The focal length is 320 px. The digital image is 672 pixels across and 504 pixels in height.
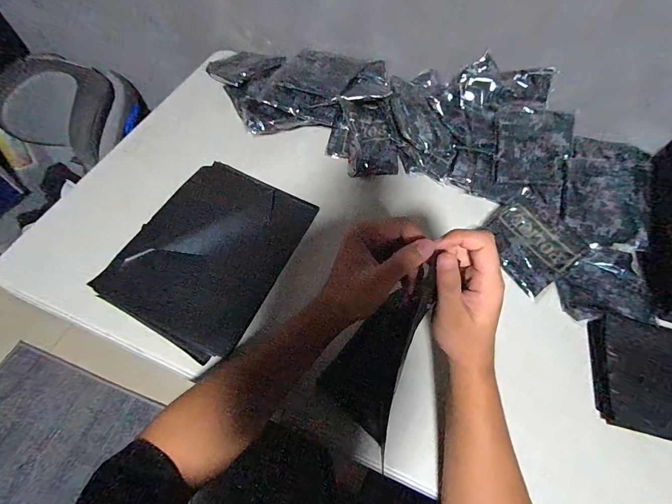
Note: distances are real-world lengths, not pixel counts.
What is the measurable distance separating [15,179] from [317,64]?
1.098 m

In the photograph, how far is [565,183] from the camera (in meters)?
0.519

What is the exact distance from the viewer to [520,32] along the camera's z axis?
1.706 feet

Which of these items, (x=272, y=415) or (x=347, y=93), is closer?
(x=272, y=415)

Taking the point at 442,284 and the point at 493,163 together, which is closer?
the point at 442,284

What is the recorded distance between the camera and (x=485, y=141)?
0.523 metres

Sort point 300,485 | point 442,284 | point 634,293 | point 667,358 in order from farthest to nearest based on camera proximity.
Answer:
point 634,293
point 667,358
point 300,485
point 442,284

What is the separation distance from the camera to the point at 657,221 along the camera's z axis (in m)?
0.470

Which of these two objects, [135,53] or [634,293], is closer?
[634,293]

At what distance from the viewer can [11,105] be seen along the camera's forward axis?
88.7 centimetres

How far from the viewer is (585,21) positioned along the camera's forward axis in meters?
0.472

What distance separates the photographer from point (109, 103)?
0.877 m

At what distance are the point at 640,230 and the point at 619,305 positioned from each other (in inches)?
4.97

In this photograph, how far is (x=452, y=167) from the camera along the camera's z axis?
1.805 ft

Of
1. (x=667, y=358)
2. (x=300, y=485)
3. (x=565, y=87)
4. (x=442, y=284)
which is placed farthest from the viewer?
(x=565, y=87)

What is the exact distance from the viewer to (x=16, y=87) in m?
0.864

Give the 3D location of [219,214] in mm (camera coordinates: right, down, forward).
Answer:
(-173, -55, 474)

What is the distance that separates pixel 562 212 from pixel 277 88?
51.9 centimetres

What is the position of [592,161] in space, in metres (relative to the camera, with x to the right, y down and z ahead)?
(0.414, -0.146, 0.517)

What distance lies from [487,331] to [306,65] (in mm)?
523

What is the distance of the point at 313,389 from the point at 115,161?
519mm

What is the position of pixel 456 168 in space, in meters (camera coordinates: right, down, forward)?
(0.207, -0.143, 0.548)

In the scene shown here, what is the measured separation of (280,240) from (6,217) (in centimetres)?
117.5
